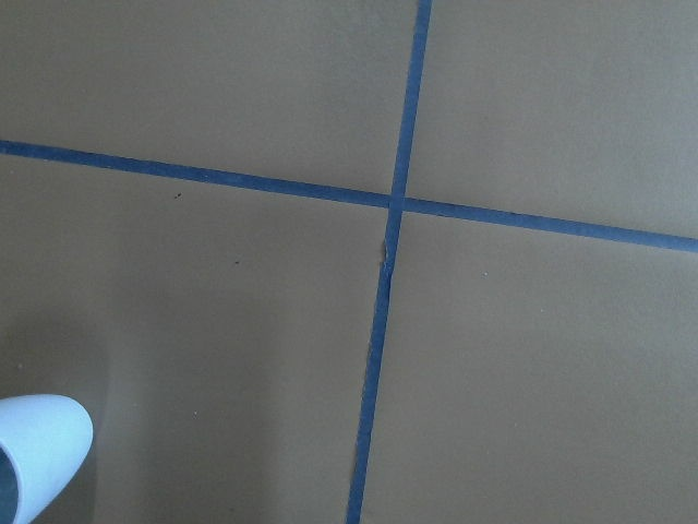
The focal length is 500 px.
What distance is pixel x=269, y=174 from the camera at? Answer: Somewhere near 37.0 cm.
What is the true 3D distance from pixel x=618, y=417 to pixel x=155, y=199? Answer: Estimated: 37.8 cm.
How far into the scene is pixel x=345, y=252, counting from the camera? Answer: 37.0 cm or so.
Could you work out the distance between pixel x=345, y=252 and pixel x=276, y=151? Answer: Roughly 9.0 cm in a straight line.
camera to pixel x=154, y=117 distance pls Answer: The camera is 36.8 cm from pixel x=154, y=117.
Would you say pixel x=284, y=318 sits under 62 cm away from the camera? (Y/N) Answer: Y.
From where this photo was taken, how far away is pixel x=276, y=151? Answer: Roughly 37.0 cm from the viewpoint.
